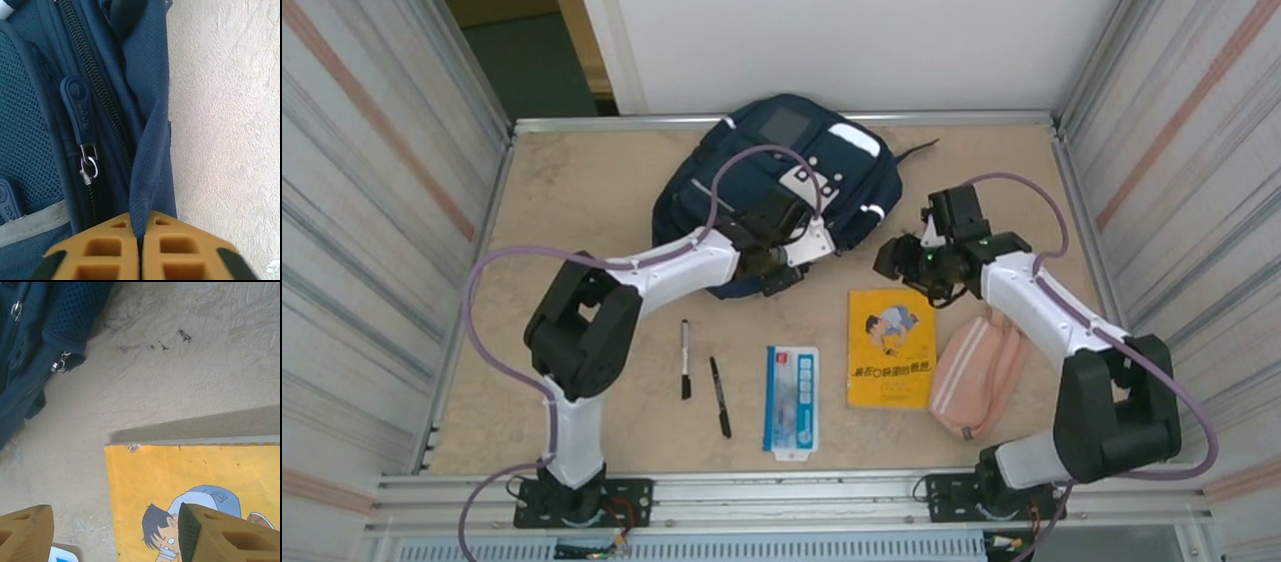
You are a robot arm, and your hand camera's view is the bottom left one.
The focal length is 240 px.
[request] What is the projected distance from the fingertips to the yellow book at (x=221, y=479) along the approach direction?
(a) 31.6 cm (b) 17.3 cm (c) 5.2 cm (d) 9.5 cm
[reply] (c) 5.2 cm
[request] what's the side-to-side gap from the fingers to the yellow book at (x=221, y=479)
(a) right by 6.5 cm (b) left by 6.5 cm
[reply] (a) right by 6.5 cm
